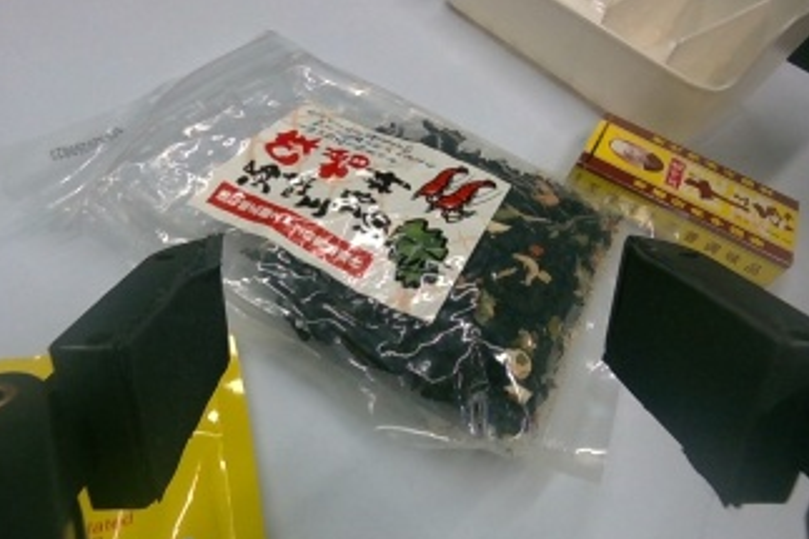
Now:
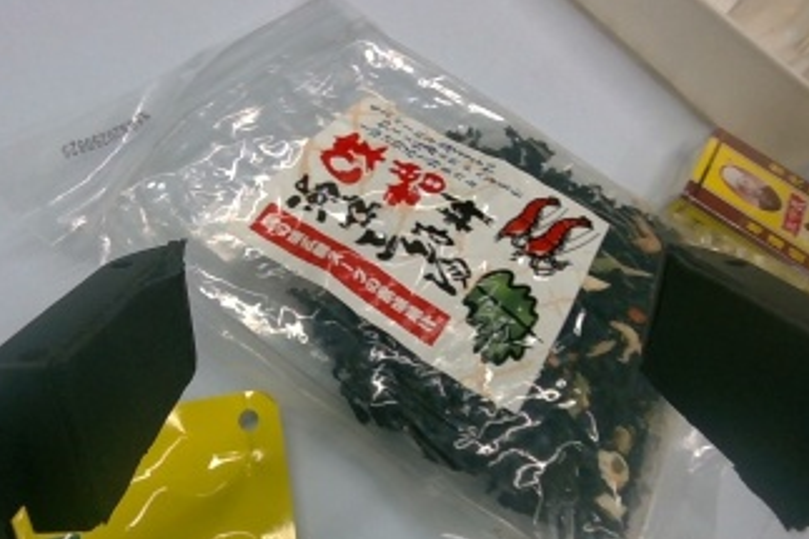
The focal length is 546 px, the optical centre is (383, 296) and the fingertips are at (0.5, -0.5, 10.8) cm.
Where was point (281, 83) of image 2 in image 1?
[232, 99]
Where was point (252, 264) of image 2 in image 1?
[209, 227]
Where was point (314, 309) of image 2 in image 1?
[261, 257]
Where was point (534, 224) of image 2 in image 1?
[446, 186]
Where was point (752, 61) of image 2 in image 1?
[627, 58]
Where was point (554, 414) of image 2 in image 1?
[465, 322]
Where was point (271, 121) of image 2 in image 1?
[223, 125]
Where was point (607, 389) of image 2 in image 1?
[511, 303]
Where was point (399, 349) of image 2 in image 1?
[332, 282]
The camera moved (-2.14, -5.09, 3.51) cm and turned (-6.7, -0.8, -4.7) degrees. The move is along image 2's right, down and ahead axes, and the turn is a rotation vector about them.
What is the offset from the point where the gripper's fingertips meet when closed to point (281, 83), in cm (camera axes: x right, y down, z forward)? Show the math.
In image 1: (232, 99)
Lens distortion: small
Corrected for the turn = (232, 99) rotated by (6.7, 0.8, 4.7) degrees = (253, 12)
Disparity in y = 12 − 83 = -71 px
Pixels from centre = 12 − 296 = -284 px
Depth = (focal length × move down − pixels from centre × move ahead) / disparity = (546 × (-5.09) − (-284) × 3.51) / (-71) = (-2779.14 − (-996.84)) / (-71) = -1782.3 / (-71) = 25.1 cm
Right of the camera = (x − centre x) × depth / focal length = (281 − 383) × 25.1 / 546 = -4.7 cm
Down from the camera = (y − centre y) × depth / focal length = (83 − 296) × 25.1 / 546 = -9.8 cm
Offset = (right, down, depth) − fingertips = (-4.7, -9.8, 25.1) − (0.5, -0.5, 10.8) = (-5.2, -9.3, 14.3) cm
Would closing now pinch that exact spot? no
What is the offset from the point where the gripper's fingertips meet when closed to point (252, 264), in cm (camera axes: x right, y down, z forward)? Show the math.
In image 1: (209, 227)
Lens distortion: small
Corrected for the turn = (209, 227) rotated by (6.7, 0.8, 4.7) degrees = (222, 147)
Disparity in y = 147 − 264 = -117 px
Pixels from centre = 147 − 296 = -149 px
Depth = (focal length × move down − pixels from centre × move ahead) / disparity = (546 × (-5.09) − (-149) × 3.51) / (-117) = (-2779.14 − (-522.99)) / (-117) = -2256.15 / (-117) = 19.3 cm
Right of the camera = (x − centre x) × depth / focal length = (252 − 383) × 19.3 / 546 = -4.6 cm
Down from the camera = (y − centre y) × depth / focal length = (264 − 296) × 19.3 / 546 = -1.1 cm
Offset = (right, down, depth) − fingertips = (-4.6, -1.1, 19.3) − (0.5, -0.5, 10.8) = (-5.1, -0.6, 8.5) cm
Would closing now pinch that exact spot? no
